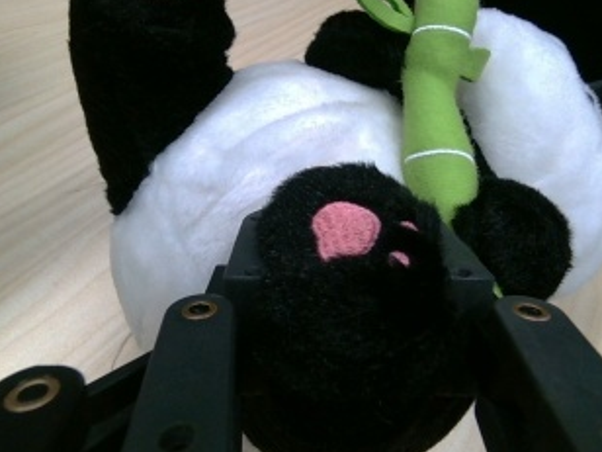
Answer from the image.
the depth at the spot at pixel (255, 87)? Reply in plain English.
The picture puts the spot at pixel (255, 87) at a depth of 5.6 inches.
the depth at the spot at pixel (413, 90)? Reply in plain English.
The picture puts the spot at pixel (413, 90) at a depth of 5.5 inches.
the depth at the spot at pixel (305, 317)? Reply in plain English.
The picture puts the spot at pixel (305, 317) at a depth of 2.8 inches.
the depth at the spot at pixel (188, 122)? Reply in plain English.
The picture puts the spot at pixel (188, 122) at a depth of 5.6 inches.
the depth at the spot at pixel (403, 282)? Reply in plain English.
The picture puts the spot at pixel (403, 282) at a depth of 2.8 inches.
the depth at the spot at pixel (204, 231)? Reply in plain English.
The picture puts the spot at pixel (204, 231) at a depth of 4.5 inches.
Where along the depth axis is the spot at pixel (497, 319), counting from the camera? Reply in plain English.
The range from the camera to the spot at pixel (497, 319) is 2.8 inches.
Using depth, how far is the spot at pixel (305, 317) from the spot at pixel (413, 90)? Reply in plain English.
From the spot at pixel (305, 317) to the spot at pixel (413, 90) it is 3.9 inches.
